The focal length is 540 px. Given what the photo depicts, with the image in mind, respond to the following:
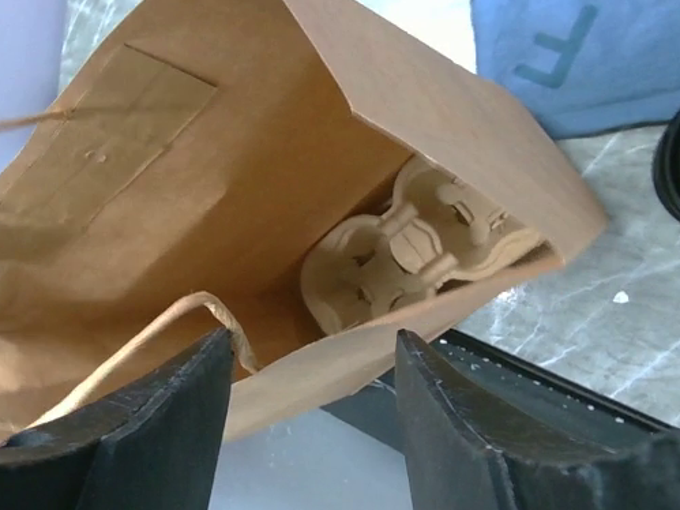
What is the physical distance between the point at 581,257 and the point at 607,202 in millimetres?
42

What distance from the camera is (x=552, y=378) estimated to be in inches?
16.19

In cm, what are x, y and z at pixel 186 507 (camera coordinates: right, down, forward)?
(-3.0, 4.8, 10.0)

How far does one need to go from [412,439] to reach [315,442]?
1.446ft

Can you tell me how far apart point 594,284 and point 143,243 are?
31.1 cm

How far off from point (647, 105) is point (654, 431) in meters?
0.23

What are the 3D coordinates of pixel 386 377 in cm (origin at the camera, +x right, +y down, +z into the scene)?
(4.1, 11.0, 47.7)

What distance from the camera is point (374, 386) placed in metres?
0.49

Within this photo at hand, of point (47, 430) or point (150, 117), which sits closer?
point (47, 430)

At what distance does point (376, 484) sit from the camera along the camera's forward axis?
495mm

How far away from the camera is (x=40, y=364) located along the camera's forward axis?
0.28m

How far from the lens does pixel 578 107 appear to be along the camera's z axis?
380mm

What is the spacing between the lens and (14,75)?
66.2 cm

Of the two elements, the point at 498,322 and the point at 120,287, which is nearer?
the point at 120,287

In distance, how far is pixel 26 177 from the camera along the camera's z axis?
0.22 meters

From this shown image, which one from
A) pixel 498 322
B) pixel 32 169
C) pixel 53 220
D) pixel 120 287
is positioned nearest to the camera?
pixel 32 169

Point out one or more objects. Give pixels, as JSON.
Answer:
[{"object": "tan cup carrier", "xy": [416, 247]}]

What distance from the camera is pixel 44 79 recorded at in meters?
0.69
